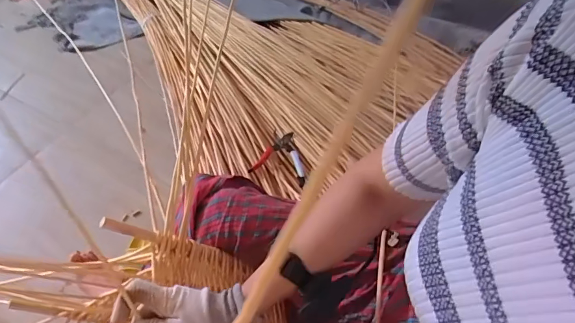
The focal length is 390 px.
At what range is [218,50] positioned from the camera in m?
1.519

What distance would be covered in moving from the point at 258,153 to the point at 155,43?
0.770m

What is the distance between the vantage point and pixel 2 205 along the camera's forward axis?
113.4 centimetres

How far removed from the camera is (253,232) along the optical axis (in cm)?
61.2

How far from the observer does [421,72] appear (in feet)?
4.635

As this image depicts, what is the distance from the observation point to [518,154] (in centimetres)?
25.0

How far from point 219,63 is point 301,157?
593 millimetres

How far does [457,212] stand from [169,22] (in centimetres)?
176.8

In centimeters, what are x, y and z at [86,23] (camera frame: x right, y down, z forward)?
(-99.2, -68.0, 191.3)

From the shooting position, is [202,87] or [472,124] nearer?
[472,124]

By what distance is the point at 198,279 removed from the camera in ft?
1.900

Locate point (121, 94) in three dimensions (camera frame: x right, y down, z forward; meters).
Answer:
(-0.673, -0.272, 1.574)

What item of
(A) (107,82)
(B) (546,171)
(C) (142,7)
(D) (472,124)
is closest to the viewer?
(B) (546,171)

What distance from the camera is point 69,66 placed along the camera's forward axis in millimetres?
1596

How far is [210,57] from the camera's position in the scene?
1.516 meters

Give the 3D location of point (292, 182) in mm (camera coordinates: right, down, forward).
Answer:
(14, 58, 1071)

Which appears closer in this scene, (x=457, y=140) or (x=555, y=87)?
(x=555, y=87)

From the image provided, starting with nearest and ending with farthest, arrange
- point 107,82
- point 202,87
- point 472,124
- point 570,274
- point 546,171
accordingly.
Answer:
point 570,274 → point 546,171 → point 472,124 → point 202,87 → point 107,82

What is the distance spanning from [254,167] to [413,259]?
796 millimetres

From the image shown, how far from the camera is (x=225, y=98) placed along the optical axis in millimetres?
1368

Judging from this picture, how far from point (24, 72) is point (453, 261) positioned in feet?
6.295

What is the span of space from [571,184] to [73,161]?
1.249 metres
